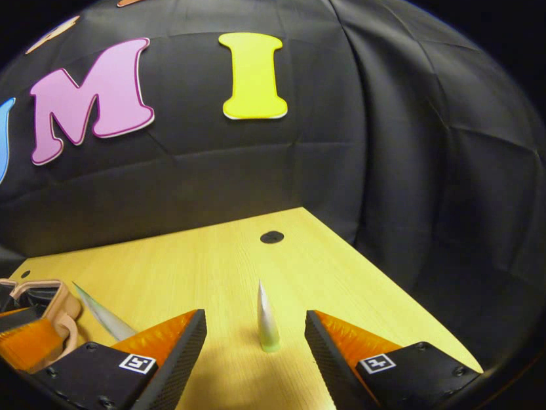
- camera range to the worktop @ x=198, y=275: 35.3 cm
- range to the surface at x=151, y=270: 36.7 cm
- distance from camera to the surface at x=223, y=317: 25.4 cm
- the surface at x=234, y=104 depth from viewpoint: 43.6 cm
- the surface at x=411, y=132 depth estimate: 48.4 cm
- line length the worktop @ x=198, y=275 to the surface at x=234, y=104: 43.2 cm
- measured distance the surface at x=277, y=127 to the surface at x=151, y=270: 48.2 cm
